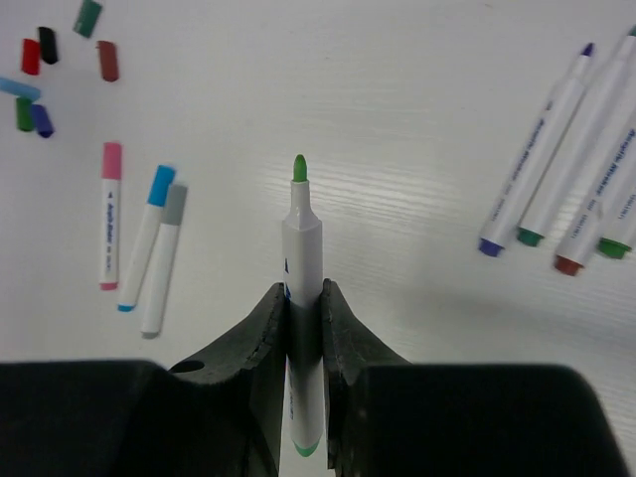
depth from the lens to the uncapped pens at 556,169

18.9 cm.

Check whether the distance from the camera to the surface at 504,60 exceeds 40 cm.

No.

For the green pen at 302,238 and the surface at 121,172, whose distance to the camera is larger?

The surface at 121,172.

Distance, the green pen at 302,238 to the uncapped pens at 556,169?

14.4 cm.

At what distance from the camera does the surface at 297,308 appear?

12.7 cm.

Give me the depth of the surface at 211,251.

28.2 cm.

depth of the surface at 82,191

33.9 cm.

